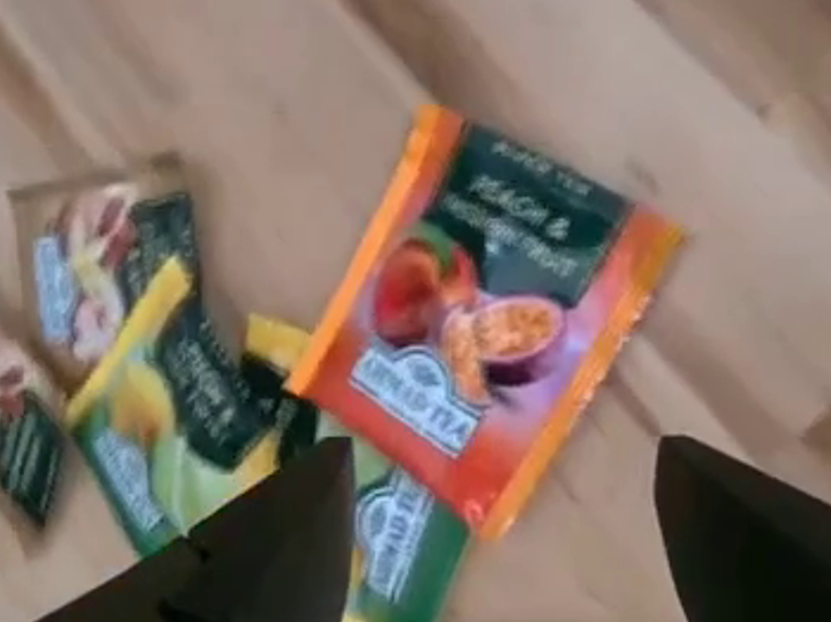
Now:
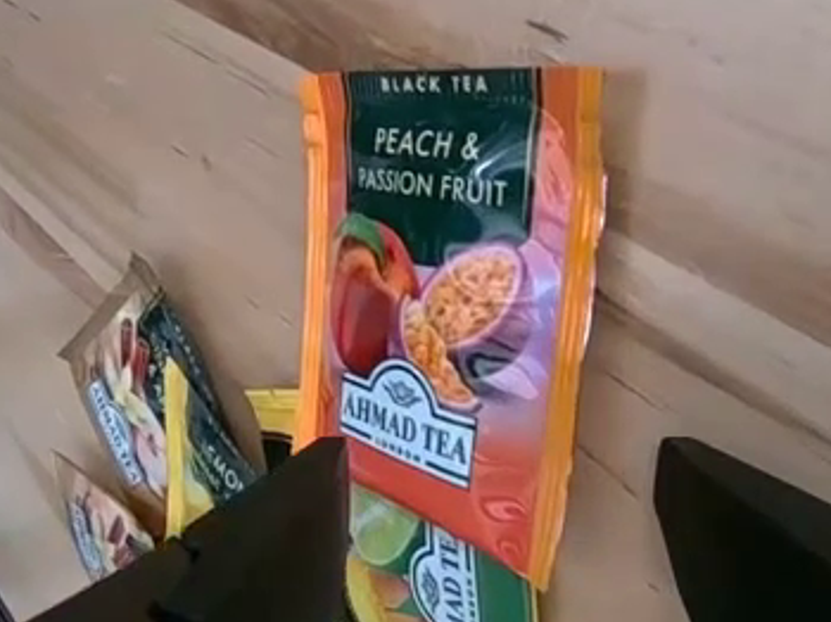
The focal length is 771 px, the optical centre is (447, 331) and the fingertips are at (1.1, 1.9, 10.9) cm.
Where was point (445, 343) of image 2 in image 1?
[480, 352]
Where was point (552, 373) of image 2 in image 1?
[558, 403]
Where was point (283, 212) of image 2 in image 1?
[351, 187]
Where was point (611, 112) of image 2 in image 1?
[669, 255]
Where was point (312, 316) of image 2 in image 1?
[352, 280]
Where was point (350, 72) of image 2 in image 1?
[471, 121]
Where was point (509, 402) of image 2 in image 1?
[516, 411]
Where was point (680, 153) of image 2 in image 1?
[699, 299]
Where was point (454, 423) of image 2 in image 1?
[463, 411]
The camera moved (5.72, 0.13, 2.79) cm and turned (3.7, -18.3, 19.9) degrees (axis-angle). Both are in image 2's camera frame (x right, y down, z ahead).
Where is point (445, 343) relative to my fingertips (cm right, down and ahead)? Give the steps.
In image 1: (480, 352)
Lens distortion: small
Corrected for the turn = (480, 352) rotated by (-3.7, 18.3, -19.9) degrees = (749, 346)
Parallax in x = 749 − 445 = 304 px
Pixels from centre = 749 − 447 = 302 px
Depth = (focal length × move right − pixels from centre × move ahead) ÷ parallax = (771 × 5.72 − 302 × 2.79) ÷ 304 = (4410.12 − 842.58) ÷ 304 = 3567.54 ÷ 304 = 11.7 cm
Right of the camera = (x − centre x) × depth ÷ focal length = (445 − 447) × 11.7 ÷ 771 = 0.0 cm
Down from the camera = (y − centre y) × depth ÷ focal length = (343 − 331) × 11.7 ÷ 771 = 0.2 cm
From the fingertips = (right, down, depth) − fingertips = (0.0, 0.2, 11.7) − (1.1, 1.9, 10.9) = (-1.1, -1.7, 0.8) cm
Is that point where the fingertips would close? maybe
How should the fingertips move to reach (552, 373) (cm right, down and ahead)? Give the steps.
In image 1: (558, 403)
Lens distortion: small
Corrected for the turn = (558, 403) rotated by (-3.7, 18.3, -19.9) degrees = (858, 370)
Parallax in x = 858 − 552 = 306 px
Pixels from centre = 858 − 447 = 411 px
Depth = (focal length × move right − pixels from centre × move ahead) ÷ parallax = (771 × 5.72 − 411 × 2.79) ÷ 306 = (4410.12 − 1146.69) ÷ 306 = 3263.43 ÷ 306 = 10.7 cm
Right of the camera = (x − centre x) × depth ÷ focal length = (552 − 447) × 10.7 ÷ 771 = 1.5 cm
Down from the camera = (y − centre y) × depth ÷ focal length = (373 − 331) × 10.7 ÷ 771 = 0.6 cm
From the fingertips = (right, down, depth) − fingertips = (1.5, 0.6, 10.7) − (1.1, 1.9, 10.9) = (0.4, -1.3, -0.2) cm
Is that point where the fingertips would close? maybe
